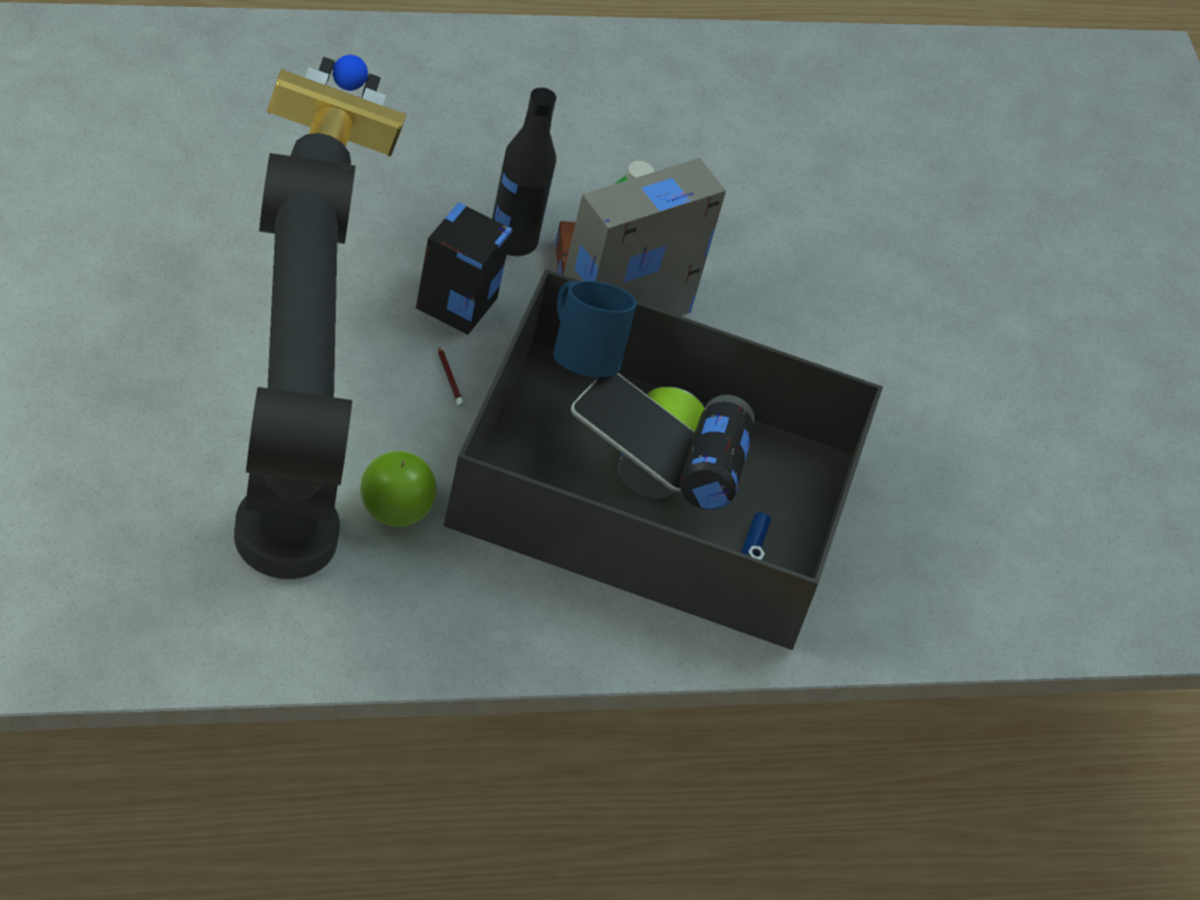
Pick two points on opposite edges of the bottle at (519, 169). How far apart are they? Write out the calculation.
True span ~ 5.9 cm
Endpoints: (502, 166), (552, 176)
Span in the image = sqrt((552 - 502)**2 + (176 - 166)**2) = 51 px
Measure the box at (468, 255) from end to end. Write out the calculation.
True span ~ 13.6 cm
Endpoints: (437, 319), (488, 217)
Span in the image = sqrt((488 - 437)**2 + (319 - 217)**2) = 114 px
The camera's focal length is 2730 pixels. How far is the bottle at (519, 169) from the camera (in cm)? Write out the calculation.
Distance = focal length * true span / span in the image = 2730 * 5.9 / 51 = 315.8 cm
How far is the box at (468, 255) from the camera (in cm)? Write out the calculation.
Distance = focal length * true span / span in the image = 2730 * 13.6 / 114 = 325.7 cm
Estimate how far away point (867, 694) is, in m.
2.936
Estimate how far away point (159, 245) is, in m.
3.153
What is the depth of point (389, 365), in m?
3.096
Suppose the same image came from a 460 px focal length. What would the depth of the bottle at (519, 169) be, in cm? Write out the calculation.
Distance = focal length * true span / span in the image = 460 * 5.9 / 51 = 53.2 cm
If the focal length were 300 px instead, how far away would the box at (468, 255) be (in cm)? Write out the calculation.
Distance = focal length * true span / span in the image = 300 * 13.6 / 114 = 35.8 cm
